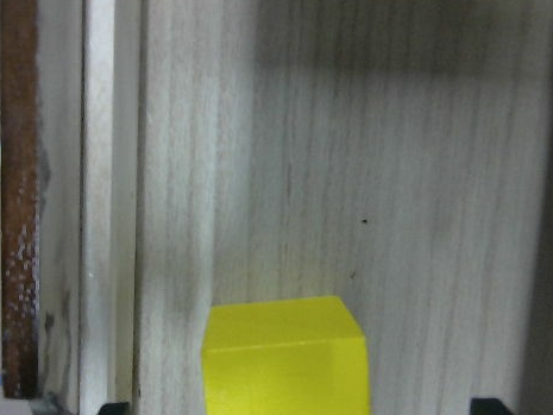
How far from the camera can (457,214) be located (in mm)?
211

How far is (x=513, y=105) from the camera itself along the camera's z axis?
0.683 ft

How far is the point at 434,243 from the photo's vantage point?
0.693ft

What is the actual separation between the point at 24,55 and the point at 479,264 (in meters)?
0.17

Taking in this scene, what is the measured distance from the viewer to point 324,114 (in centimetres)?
20.3

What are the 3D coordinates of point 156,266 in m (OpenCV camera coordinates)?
(-0.045, 0.022, 0.203)

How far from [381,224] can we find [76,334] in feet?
0.37

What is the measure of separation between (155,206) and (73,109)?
5.8 cm

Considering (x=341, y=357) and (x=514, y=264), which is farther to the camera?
(x=514, y=264)

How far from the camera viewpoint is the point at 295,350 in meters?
0.16

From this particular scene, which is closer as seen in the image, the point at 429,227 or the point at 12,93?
the point at 12,93

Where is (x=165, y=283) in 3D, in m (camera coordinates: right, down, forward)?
(-0.041, 0.028, 0.204)

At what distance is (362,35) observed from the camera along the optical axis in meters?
0.20

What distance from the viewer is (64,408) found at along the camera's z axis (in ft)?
0.51

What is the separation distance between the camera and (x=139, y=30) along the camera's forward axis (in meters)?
0.19

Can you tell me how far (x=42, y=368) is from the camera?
13.7 centimetres

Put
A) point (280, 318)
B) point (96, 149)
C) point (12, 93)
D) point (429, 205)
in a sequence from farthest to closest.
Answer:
point (429, 205), point (280, 318), point (96, 149), point (12, 93)

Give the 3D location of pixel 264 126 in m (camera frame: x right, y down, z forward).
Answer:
(-0.004, -0.030, 0.202)

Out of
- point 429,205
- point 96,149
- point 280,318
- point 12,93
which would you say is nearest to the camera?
point 12,93

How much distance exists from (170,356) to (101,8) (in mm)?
125

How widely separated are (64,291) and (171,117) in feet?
0.25

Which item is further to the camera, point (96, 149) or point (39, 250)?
point (96, 149)

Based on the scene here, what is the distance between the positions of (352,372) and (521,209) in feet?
0.32
